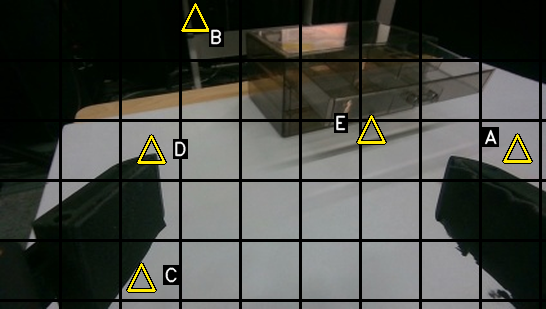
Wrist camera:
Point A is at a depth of 0.36 m.
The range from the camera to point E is 0.39 m.
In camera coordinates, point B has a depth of 1.71 m.
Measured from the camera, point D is 0.35 m away.
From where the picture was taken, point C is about 0.22 m away.
